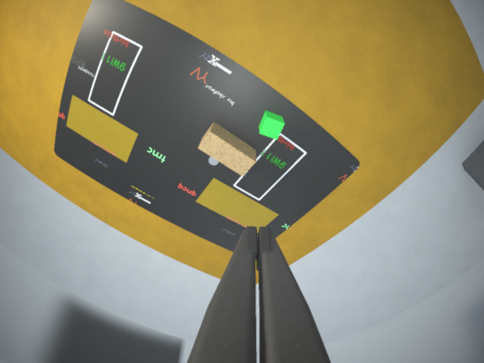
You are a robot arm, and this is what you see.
Measured against the claw, the box @ <228, 149> lies left.
The Euclidean distance from the gripper fingertips to the coin @ <212, 161> is 30.1 cm.
From the fingertips, the distance to the block @ <271, 125> comes to 24.4 cm.
The depth of the box @ <228, 149> is 34.7 cm.
Pixel <88, 91> is positioned to the gripper's left.
The sideways correction needed to align the end effector with pixel <420, 138> is 34.2 cm to the right.
